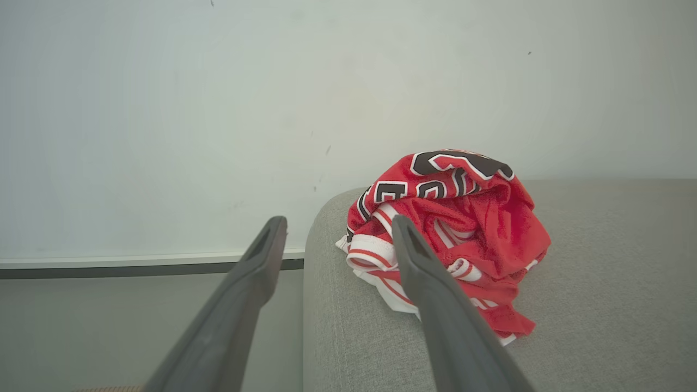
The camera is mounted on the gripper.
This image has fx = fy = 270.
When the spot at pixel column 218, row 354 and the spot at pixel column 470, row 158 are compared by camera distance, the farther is the spot at pixel column 470, row 158.
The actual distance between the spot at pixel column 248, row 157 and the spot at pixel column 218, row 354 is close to 53 centimetres.
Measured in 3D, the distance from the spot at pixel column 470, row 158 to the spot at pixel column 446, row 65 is 38 centimetres.
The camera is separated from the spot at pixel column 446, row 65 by 47 centimetres.
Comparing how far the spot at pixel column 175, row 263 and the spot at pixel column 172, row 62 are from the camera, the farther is the spot at pixel column 175, row 263.
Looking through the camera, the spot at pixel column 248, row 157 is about 54 centimetres away.
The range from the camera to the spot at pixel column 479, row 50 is 46 centimetres.
